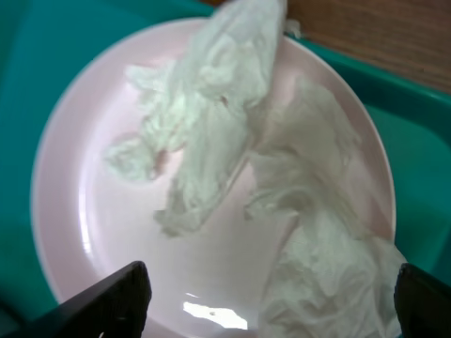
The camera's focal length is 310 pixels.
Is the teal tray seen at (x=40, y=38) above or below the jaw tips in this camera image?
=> Above
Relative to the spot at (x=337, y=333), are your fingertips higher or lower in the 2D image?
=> Higher
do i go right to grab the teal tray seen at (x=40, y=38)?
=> No
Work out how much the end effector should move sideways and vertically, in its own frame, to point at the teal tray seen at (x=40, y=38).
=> Left 14.6 centimetres / up 6.7 centimetres
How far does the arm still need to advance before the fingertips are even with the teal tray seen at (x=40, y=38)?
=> Around 13.5 centimetres
